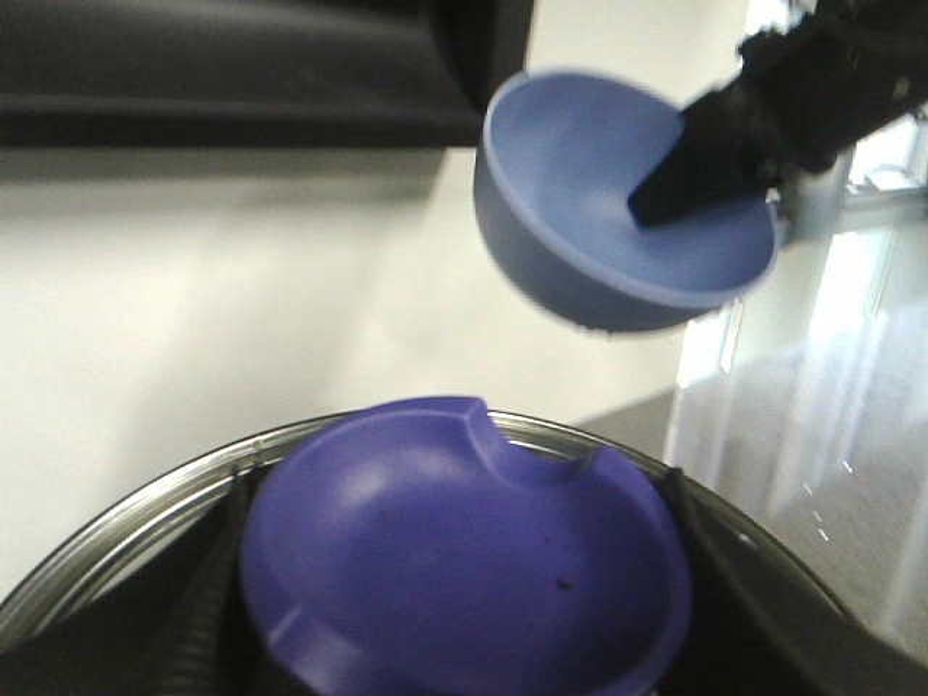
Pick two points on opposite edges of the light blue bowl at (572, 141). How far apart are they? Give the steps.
Real size ≈ 13.3 cm
Opposite edges: (495, 96), (708, 309)
Size in the image = √((708 − 495)² + (309 − 96)²) = 301 px
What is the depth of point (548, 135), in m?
0.356
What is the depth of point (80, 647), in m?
0.064
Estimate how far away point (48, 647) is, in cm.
6.4
